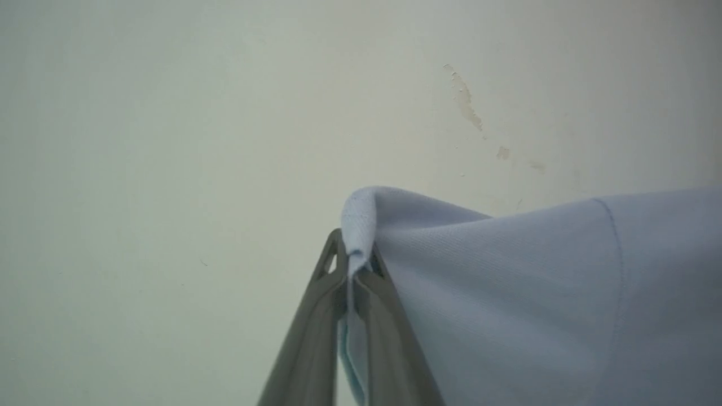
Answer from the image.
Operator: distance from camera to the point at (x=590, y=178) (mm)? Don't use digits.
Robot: Three hundred thirty-two millimetres
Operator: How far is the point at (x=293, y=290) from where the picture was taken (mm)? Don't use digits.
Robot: Three hundred twelve millimetres
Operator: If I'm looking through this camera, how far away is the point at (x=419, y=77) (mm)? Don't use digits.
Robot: Three hundred thirty-two millimetres
